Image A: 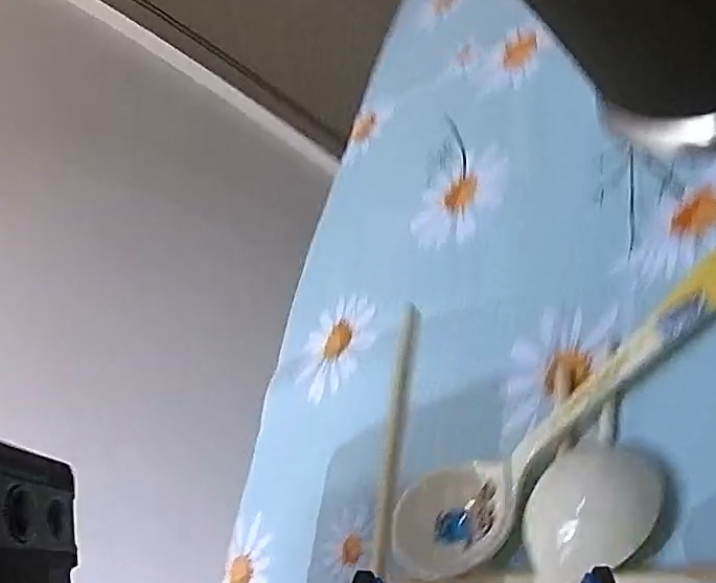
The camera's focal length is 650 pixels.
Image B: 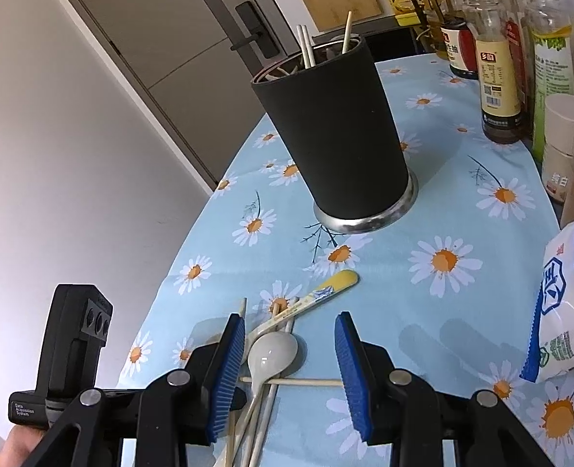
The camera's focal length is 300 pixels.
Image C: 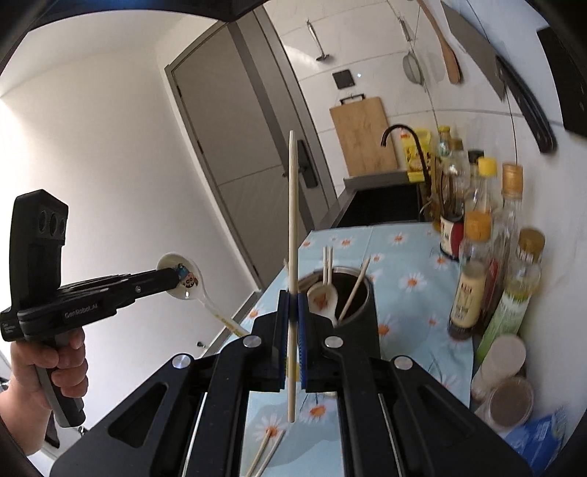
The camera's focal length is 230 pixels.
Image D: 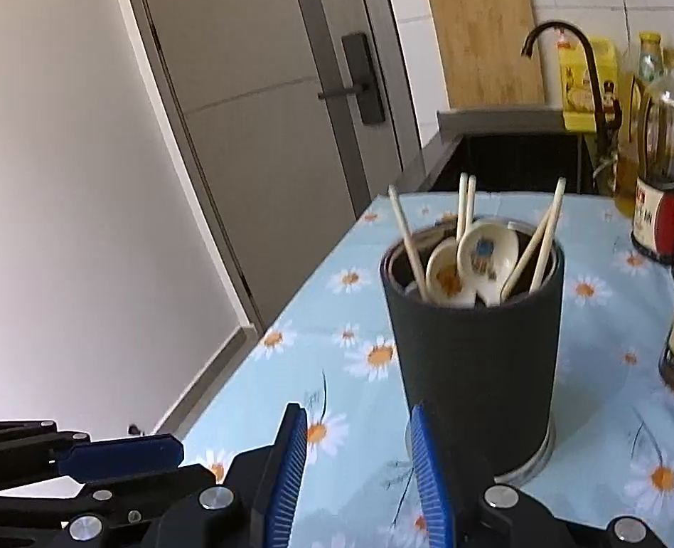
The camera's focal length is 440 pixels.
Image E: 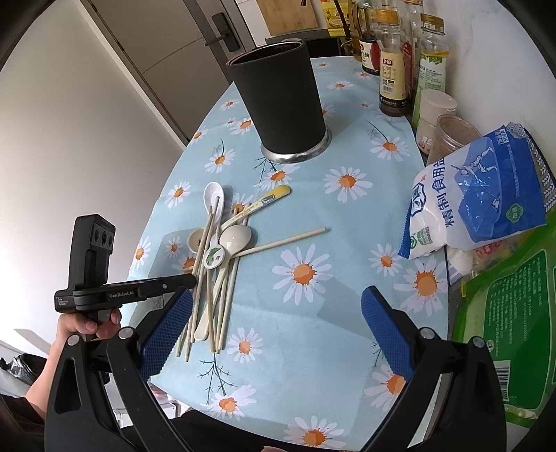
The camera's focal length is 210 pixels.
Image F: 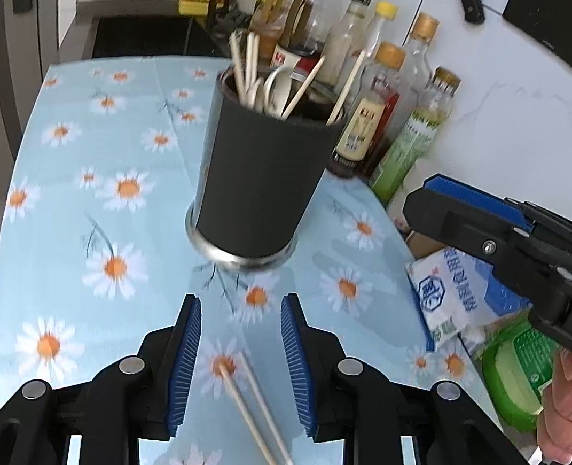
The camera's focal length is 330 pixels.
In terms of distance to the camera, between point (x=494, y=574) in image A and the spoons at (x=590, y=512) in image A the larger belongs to point (x=494, y=574) in image A.
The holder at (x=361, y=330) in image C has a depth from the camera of 0.7 feet.
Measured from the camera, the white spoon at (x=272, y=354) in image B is 0.7 feet away.
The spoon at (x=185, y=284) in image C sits 0.6 feet from the camera.
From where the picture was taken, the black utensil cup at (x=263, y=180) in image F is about 0.8 feet away.
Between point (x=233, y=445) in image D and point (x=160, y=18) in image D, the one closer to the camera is point (x=233, y=445) in image D.
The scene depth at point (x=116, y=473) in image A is 4.2 feet.
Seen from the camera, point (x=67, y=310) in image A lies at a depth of 4.3 feet.
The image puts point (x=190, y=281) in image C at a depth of 0.6 feet.
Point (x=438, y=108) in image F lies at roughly 1.2 feet from the camera.
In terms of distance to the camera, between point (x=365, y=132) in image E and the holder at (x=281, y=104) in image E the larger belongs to point (x=365, y=132) in image E.
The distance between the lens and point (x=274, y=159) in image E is 1.1 feet.
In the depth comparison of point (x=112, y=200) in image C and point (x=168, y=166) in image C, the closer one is point (x=112, y=200) in image C.
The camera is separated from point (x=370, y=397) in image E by 0.5 feet.
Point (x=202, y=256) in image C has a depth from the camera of 5.2 feet.
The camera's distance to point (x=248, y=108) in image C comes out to 3.8 feet.
